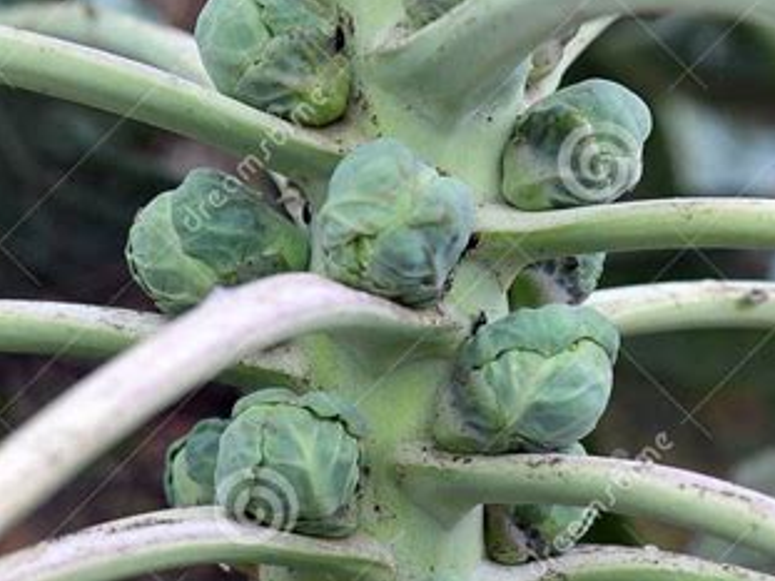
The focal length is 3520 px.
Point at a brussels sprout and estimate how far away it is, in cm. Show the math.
Pixel: (210, 240)
Endpoints: (125, 255), (302, 228)
Size in the image = √((302 - 125)² + (255 - 228)²) = 179 px
Real size ≈ 3.4 cm
Distance = focal length · real size / size in the image = 3520 · 3.4 / 179 = 66.9 cm
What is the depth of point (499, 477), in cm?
64.3
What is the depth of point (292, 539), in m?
0.634
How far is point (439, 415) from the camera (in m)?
0.653
